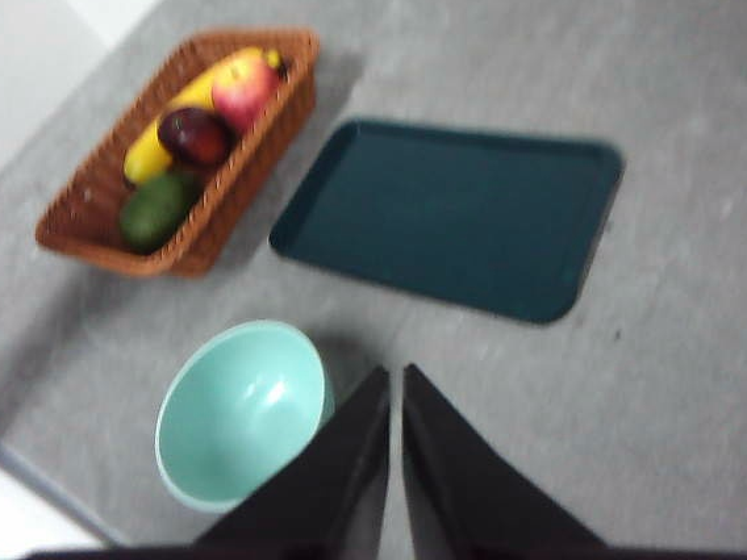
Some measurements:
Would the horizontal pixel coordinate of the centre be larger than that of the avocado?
yes
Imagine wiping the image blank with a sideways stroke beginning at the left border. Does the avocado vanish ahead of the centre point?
yes
